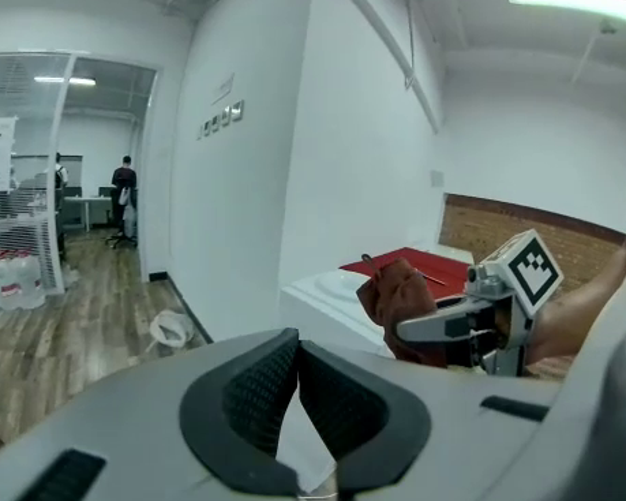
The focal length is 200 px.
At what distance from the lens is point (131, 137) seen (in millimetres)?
3146

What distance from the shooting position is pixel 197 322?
1428mm

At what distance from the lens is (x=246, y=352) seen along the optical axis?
78 mm

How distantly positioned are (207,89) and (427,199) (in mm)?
2396

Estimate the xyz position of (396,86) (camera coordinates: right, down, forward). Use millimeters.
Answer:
(576, -1082, 1107)

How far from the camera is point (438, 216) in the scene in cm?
246.4

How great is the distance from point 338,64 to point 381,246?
1.09 metres

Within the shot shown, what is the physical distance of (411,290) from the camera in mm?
223

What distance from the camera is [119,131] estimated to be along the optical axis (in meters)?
2.95

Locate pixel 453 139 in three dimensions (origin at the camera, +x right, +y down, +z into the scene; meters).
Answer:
(1.761, -1.338, 2.108)

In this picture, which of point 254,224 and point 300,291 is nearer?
point 300,291

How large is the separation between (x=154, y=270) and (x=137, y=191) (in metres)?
1.69

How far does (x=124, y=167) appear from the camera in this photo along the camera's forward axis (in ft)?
8.19

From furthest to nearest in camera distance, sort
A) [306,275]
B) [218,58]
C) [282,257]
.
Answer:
[218,58]
[306,275]
[282,257]

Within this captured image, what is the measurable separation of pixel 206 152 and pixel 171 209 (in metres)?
0.99

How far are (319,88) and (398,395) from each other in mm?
863

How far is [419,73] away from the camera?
126.9 cm

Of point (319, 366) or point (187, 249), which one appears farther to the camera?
point (187, 249)

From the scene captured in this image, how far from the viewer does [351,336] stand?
0.38 m

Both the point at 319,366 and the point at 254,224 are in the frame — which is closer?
the point at 319,366

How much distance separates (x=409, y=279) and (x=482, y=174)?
2.72m

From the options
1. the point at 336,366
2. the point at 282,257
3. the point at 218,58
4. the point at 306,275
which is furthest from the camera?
the point at 218,58

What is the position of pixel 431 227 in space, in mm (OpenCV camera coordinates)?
(1495, -280, 2415)
